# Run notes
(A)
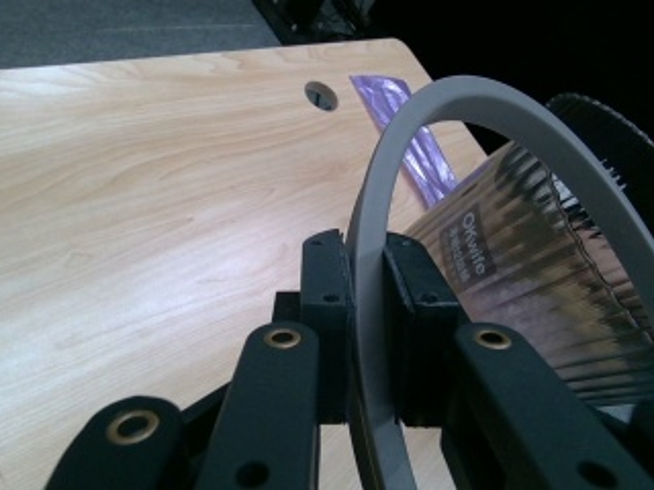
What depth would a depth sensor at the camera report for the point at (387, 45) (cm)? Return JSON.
{"result_cm": 71.2}
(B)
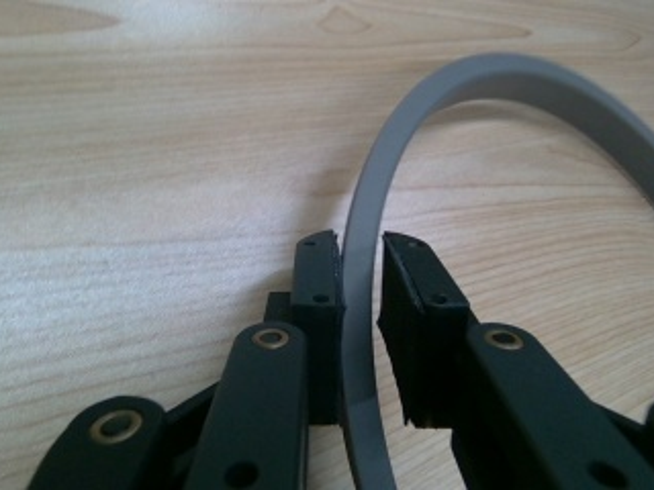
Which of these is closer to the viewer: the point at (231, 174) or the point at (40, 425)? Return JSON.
{"result": "point at (40, 425)"}
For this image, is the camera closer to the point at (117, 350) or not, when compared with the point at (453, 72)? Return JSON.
{"result": true}
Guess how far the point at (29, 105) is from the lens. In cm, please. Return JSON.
{"result_cm": 10.0}
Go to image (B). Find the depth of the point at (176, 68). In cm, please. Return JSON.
{"result_cm": 12.0}
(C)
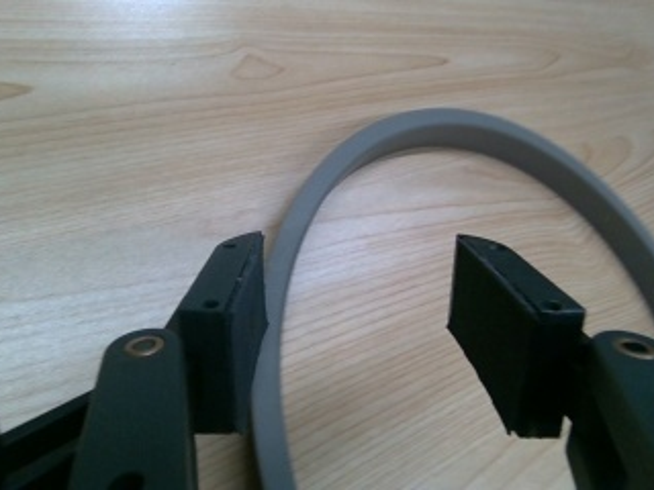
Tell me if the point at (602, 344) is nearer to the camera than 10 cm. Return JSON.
{"result": true}
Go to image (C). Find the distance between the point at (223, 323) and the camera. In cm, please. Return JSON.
{"result_cm": 7.1}
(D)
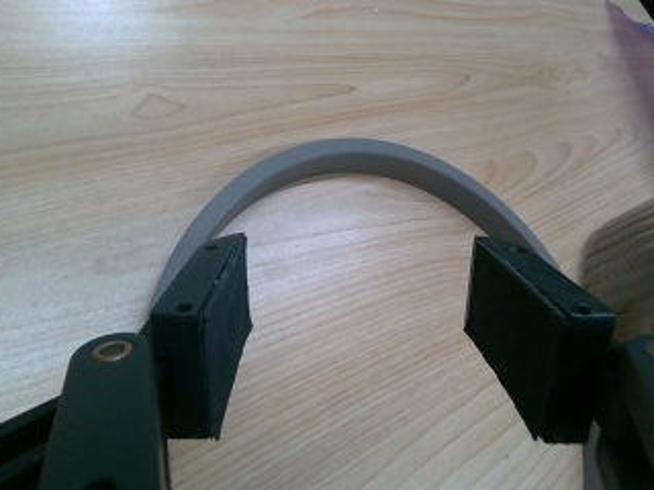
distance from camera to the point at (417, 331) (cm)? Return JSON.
{"result_cm": 18.6}
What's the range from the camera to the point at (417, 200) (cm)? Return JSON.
{"result_cm": 21.7}
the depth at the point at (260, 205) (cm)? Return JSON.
{"result_cm": 17.5}
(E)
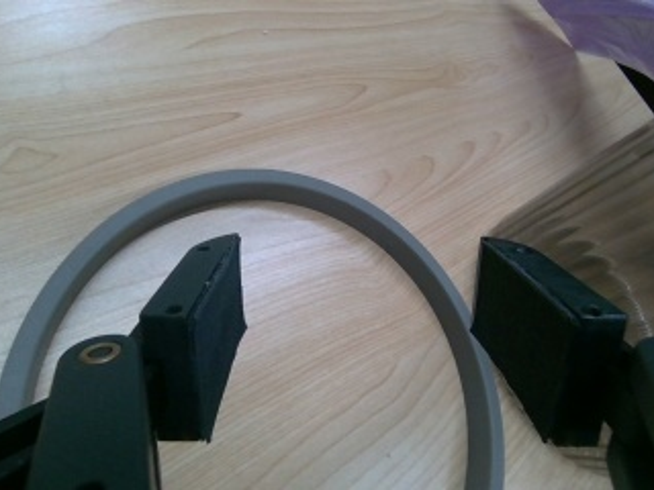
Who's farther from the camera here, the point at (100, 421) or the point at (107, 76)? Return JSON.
{"result": "point at (107, 76)"}
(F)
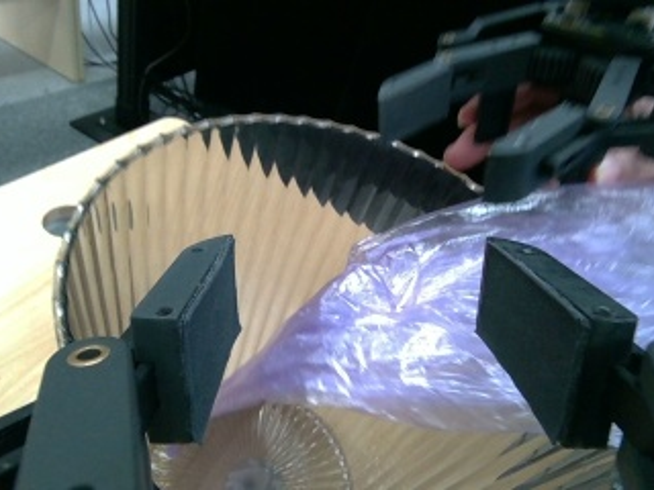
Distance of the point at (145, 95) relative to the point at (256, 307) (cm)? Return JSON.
{"result_cm": 155.3}
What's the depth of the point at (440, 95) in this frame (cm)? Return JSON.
{"result_cm": 19.6}
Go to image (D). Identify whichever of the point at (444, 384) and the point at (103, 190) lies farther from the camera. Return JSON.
{"result": "point at (444, 384)"}
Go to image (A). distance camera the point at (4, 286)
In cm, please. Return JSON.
{"result_cm": 31.1}
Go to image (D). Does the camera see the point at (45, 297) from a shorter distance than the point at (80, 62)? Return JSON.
{"result": true}
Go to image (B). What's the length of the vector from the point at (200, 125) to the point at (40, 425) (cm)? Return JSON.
{"result_cm": 7.8}
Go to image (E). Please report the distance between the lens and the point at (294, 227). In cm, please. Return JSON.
{"result_cm": 22.4}
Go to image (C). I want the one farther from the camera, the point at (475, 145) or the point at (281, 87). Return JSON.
{"result": "point at (475, 145)"}
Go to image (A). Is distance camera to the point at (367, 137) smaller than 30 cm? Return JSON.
{"result": false}
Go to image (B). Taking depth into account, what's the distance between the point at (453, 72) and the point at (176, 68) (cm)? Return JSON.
{"result_cm": 8.3}
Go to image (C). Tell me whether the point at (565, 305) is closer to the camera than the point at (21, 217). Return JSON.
{"result": true}
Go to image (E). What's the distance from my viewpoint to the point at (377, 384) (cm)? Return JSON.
{"result_cm": 20.9}
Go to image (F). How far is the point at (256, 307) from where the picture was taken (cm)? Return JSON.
{"result_cm": 27.3}
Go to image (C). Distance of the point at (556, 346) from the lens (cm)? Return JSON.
{"result_cm": 7.2}
